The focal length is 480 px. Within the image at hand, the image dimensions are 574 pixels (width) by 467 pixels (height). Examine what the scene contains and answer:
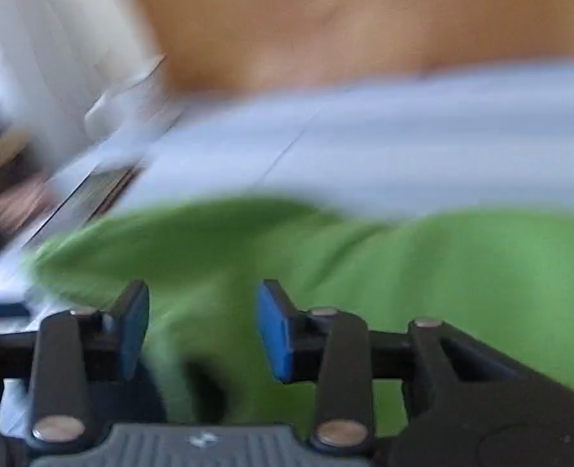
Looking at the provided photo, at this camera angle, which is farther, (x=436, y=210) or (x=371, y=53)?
(x=371, y=53)

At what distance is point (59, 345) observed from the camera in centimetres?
7.8

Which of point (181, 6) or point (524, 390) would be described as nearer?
point (524, 390)

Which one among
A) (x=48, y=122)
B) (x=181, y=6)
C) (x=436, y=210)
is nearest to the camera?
(x=436, y=210)

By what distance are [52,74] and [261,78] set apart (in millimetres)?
494

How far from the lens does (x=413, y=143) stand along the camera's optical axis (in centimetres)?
40.5

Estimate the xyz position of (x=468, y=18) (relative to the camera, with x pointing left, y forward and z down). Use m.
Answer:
(-0.184, 0.413, -0.203)

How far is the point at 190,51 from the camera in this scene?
2.009ft

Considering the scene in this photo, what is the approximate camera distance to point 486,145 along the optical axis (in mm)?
359

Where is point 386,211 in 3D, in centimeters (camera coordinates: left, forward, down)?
(-7.3, 34.6, -1.6)

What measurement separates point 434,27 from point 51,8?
750 mm

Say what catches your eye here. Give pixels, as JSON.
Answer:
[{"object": "green knit garment", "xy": [436, 280]}]

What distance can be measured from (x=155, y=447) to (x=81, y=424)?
11mm

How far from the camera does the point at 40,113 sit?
817 millimetres

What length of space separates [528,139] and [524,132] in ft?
0.04

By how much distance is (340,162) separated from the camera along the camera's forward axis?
1.408ft

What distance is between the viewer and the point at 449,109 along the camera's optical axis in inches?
16.70

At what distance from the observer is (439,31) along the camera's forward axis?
0.44 meters
